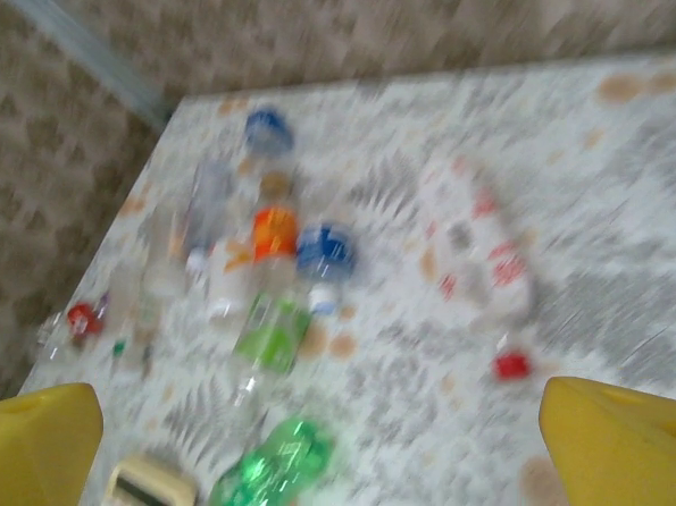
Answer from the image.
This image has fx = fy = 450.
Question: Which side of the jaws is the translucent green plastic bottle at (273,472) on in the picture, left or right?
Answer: Left.

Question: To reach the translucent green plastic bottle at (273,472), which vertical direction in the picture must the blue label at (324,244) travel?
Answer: Down.

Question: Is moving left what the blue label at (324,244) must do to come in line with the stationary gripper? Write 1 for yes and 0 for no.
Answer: 1

